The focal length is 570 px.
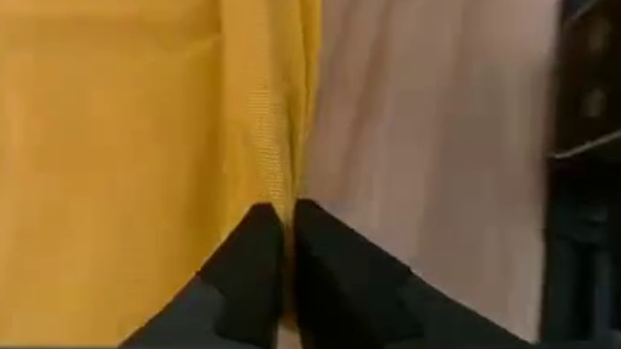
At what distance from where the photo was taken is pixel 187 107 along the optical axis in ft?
0.598

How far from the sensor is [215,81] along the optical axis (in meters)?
0.183

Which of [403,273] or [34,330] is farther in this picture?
[34,330]

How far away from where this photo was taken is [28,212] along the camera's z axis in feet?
0.572

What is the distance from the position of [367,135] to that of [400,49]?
0.032 m

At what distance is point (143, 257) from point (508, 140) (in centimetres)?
12.0

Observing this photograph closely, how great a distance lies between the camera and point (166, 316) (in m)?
0.062

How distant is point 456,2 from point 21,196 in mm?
159

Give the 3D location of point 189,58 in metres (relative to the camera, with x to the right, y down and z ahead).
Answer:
(-0.041, -0.039, 0.185)

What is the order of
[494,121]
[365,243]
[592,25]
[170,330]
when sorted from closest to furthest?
[170,330] → [365,243] → [592,25] → [494,121]

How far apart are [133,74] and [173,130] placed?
0.081 feet

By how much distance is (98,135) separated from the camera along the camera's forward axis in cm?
18.0

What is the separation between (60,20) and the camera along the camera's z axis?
0.610 feet

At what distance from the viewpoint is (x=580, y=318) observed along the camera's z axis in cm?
17.6

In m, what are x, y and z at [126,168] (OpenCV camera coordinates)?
(-0.060, -0.002, 0.178)

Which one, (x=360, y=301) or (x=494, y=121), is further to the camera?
(x=494, y=121)

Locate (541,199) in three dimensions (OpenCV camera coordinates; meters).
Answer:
(0.069, 0.007, 0.183)

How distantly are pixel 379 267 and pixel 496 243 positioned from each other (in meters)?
0.112

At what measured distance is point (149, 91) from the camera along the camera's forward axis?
18.3cm

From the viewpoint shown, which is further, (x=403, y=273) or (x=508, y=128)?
(x=508, y=128)

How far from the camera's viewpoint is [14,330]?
6.60 inches

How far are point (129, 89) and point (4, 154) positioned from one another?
0.047 m

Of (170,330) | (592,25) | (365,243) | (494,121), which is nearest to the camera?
(170,330)
